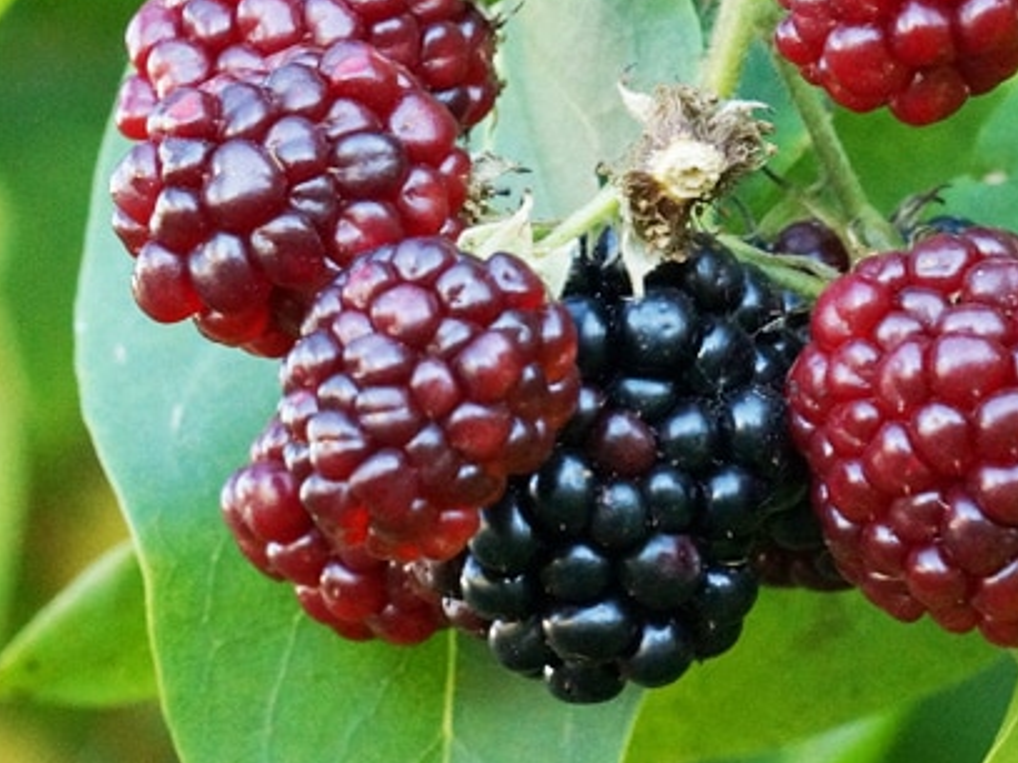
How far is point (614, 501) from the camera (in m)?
0.34
